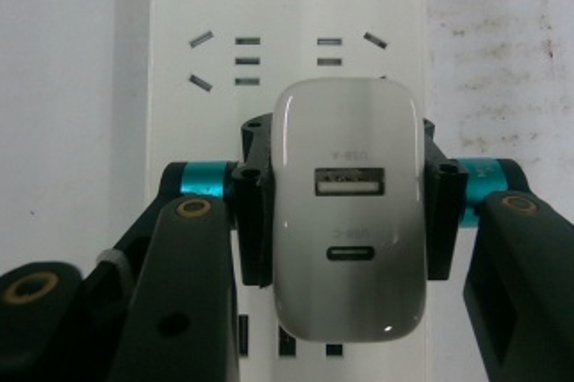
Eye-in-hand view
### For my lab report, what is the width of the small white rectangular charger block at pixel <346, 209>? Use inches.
About 1.3 inches.

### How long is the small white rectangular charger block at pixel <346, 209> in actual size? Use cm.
About 6.0 centimetres.

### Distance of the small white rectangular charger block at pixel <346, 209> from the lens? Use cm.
About 8.8 centimetres.

